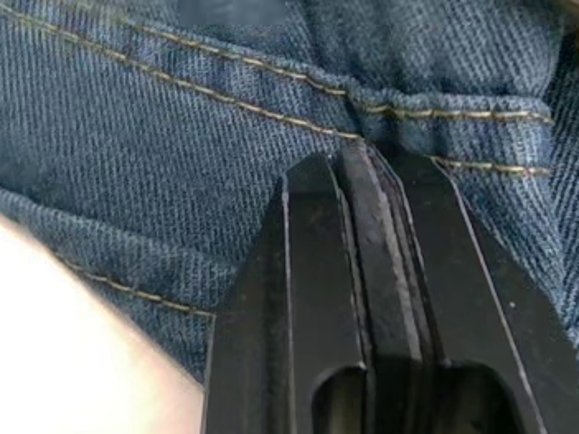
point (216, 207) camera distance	4 inches
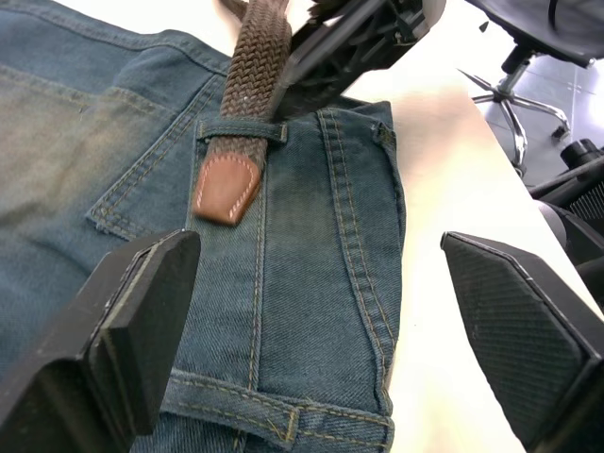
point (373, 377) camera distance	6 inches
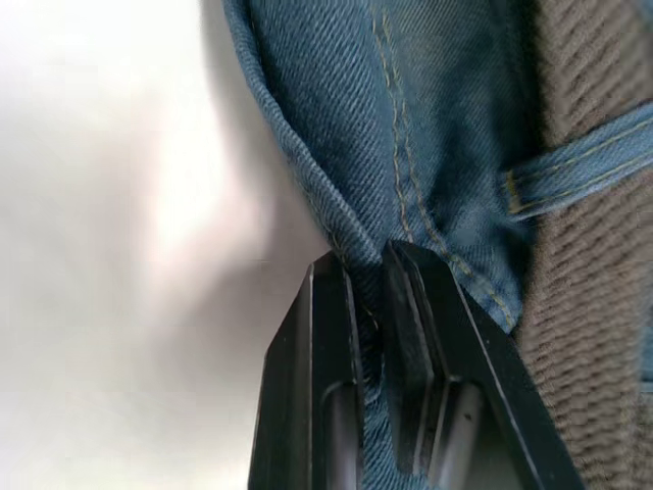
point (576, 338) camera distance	4 inches
